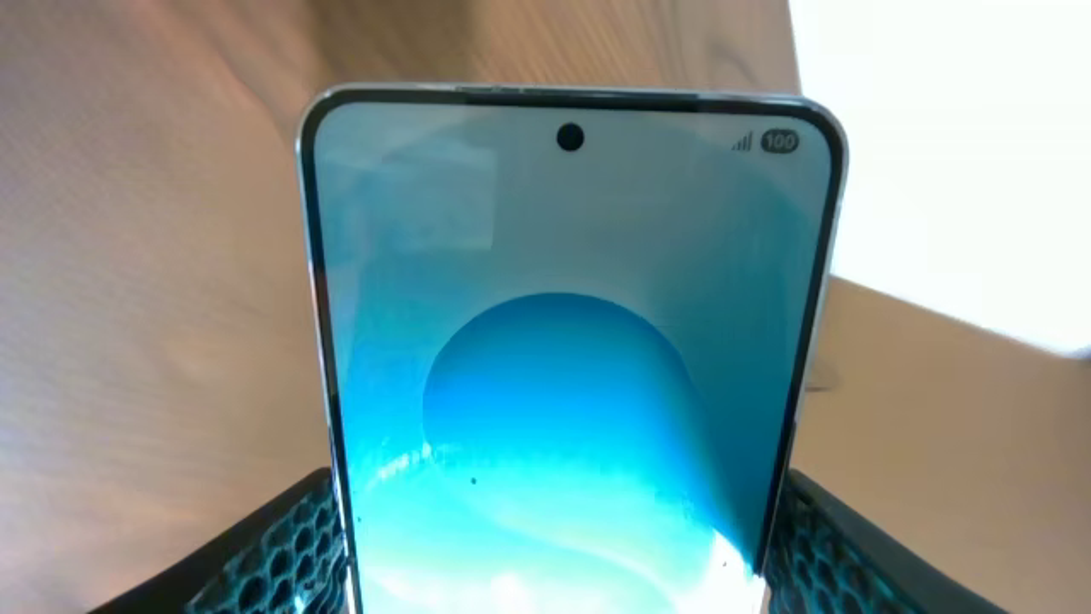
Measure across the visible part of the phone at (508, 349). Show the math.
Actual size ≈ 7.0 cm
Edges: (321, 349), (808, 349)
Size in the image = 808 - 321 = 487 px
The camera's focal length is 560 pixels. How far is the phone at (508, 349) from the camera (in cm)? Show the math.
Distance = focal length * actual size / size in the image = 560 * 7.0 / 487 = 8.0 cm
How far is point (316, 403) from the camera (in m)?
0.291
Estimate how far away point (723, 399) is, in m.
0.081
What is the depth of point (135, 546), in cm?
25.0
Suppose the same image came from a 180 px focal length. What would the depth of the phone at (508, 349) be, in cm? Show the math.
Distance = focal length * actual size / size in the image = 180 * 7.0 / 487 = 2.6 cm
